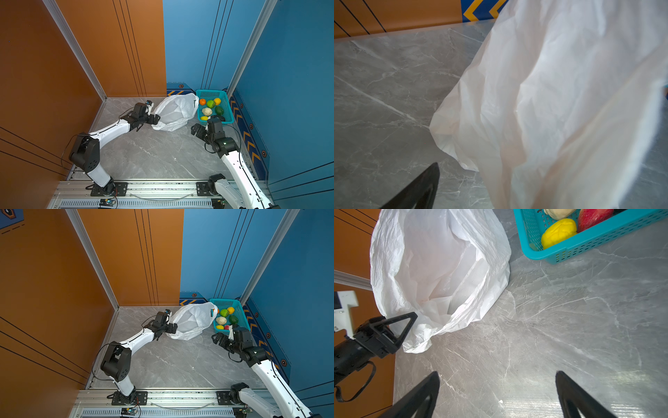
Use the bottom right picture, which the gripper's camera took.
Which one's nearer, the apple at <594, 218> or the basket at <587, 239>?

the basket

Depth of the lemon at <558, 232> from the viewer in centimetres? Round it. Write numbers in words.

twenty-two centimetres

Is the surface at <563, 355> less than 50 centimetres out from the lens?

yep

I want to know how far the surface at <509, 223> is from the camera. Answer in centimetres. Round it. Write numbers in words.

thirty-seven centimetres

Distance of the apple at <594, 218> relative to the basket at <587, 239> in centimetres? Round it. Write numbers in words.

nine centimetres

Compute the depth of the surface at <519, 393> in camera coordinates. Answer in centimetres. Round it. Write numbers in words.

twenty-eight centimetres

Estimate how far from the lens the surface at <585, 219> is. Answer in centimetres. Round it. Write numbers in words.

twenty-one centimetres

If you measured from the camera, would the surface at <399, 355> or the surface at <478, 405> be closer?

the surface at <478, 405>

